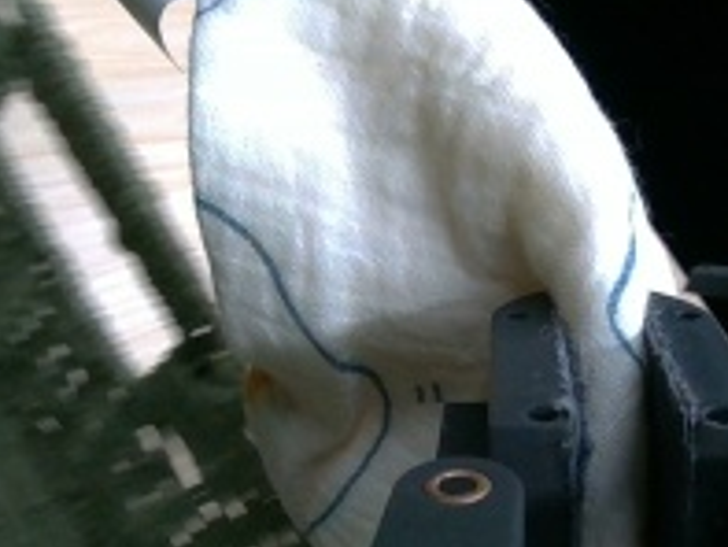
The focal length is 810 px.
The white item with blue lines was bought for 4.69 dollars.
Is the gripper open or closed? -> The gripper is closed on part of the item between its jaws.
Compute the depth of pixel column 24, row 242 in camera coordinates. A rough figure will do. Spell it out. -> Two hundred forty-four millimetres
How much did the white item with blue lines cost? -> It cost 4.69 dollars.
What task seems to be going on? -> The gripper seems to be picking up or handling a piece of white cloth.
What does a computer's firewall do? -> A firewall monitors and filters network traffic to block unwanted connections.
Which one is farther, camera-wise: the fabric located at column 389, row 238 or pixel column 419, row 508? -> The fabric located at column 389, row 238
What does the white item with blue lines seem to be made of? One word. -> Cloth
